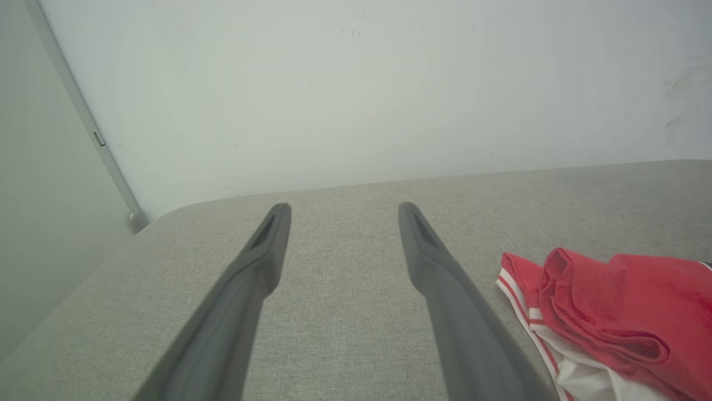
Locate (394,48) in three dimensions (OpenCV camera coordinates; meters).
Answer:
(0.079, -0.298, 0.565)

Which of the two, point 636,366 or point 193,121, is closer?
point 636,366

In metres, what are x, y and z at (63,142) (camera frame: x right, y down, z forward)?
(-0.678, -0.113, 0.589)

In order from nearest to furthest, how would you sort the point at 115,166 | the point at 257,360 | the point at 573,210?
the point at 257,360 < the point at 573,210 < the point at 115,166

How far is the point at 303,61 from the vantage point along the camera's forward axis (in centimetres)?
58.4

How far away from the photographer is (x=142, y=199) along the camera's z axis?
0.768 meters

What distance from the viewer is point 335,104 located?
2.036 ft

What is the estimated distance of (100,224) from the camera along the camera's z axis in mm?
668

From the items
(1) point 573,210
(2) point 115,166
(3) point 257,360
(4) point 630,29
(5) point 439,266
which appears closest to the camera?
(5) point 439,266

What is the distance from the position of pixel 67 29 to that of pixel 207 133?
379 millimetres

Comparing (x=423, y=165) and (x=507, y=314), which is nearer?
(x=507, y=314)

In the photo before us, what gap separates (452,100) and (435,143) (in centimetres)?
10.3

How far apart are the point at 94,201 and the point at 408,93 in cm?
81.9

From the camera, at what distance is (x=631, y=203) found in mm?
351

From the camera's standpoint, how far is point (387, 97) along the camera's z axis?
0.609m

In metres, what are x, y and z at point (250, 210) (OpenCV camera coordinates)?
(-0.180, 0.032, 0.457)

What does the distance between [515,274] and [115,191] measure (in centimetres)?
93.5

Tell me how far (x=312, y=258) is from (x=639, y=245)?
362 mm

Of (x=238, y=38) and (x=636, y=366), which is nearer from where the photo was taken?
(x=636, y=366)

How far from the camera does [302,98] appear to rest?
0.617 m

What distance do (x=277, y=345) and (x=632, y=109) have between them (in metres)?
0.869

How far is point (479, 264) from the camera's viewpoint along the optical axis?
0.931ft

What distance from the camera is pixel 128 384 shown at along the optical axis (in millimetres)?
210
